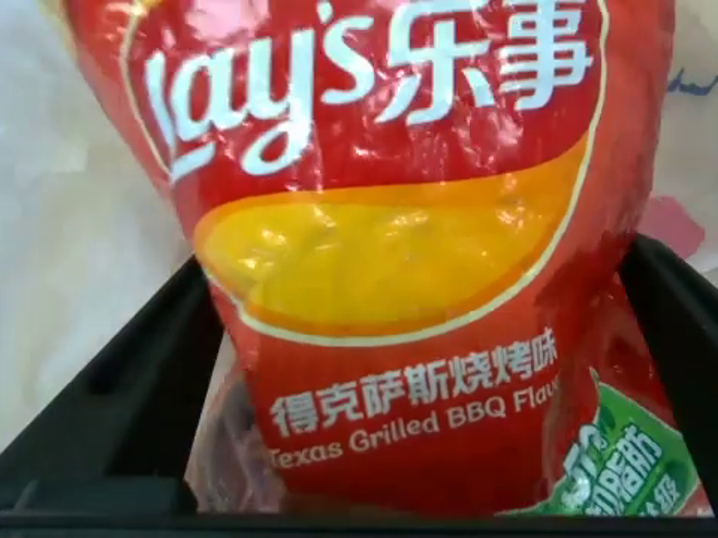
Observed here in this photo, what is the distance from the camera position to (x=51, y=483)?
6.4 cm

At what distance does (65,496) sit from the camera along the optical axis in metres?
0.062

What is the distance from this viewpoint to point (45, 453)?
0.223 feet

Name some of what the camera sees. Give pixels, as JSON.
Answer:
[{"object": "white plastic shopping bag", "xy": [9, 224]}]

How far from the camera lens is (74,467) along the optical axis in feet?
0.216
